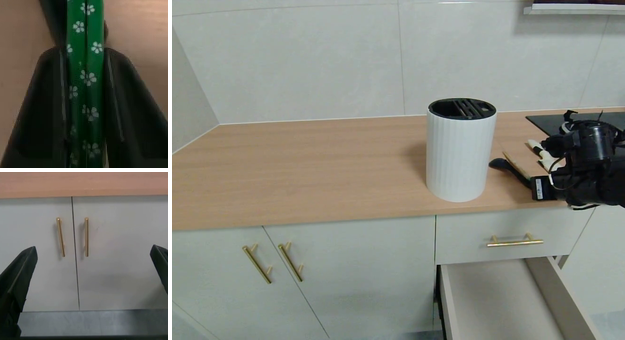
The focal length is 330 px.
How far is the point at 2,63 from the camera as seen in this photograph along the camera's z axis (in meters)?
0.144

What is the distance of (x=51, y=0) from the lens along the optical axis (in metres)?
0.132

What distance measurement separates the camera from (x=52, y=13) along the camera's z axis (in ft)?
0.435

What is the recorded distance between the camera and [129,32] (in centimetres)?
15.0

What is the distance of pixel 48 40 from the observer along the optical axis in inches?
5.79

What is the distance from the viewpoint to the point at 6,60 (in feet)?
0.473

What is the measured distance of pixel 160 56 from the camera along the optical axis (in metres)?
0.150

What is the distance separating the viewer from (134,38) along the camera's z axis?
0.492 ft

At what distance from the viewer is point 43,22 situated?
0.488 ft
